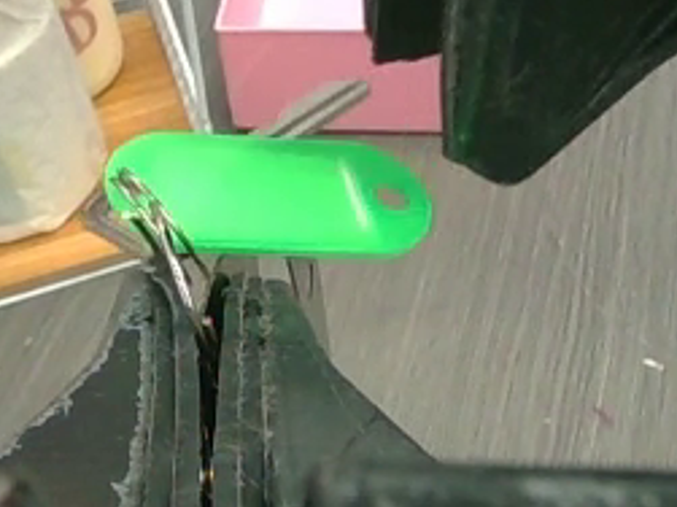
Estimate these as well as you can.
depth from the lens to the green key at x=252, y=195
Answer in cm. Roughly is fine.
About 15cm
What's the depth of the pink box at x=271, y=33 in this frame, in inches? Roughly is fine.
About 21in
